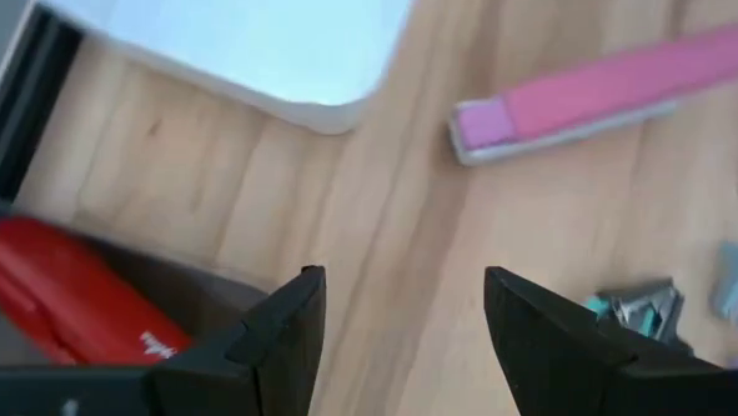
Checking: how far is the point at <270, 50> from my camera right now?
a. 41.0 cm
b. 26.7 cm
b
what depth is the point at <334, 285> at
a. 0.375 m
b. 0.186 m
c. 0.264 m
c
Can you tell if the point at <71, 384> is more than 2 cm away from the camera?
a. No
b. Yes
b
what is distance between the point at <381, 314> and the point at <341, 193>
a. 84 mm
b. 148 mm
a
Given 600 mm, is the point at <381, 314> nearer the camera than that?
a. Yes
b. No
a
